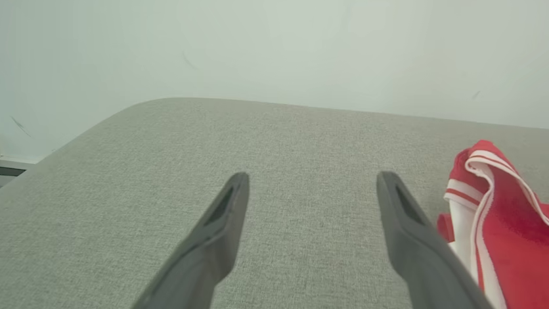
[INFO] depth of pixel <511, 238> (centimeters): 19.6
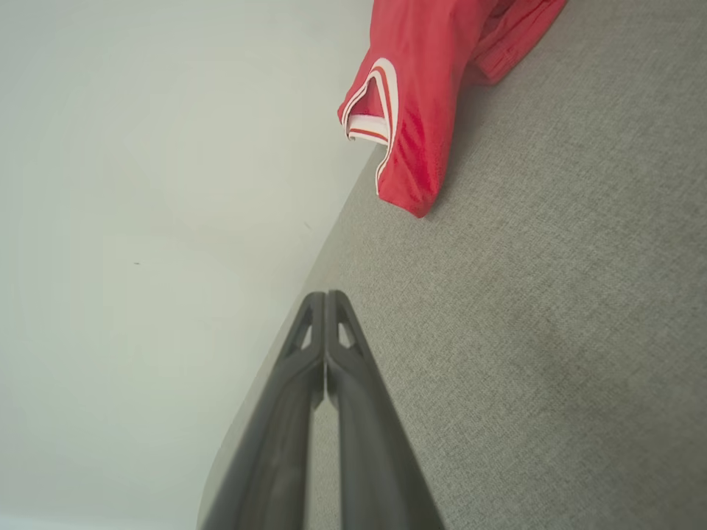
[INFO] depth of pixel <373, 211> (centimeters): 41.3
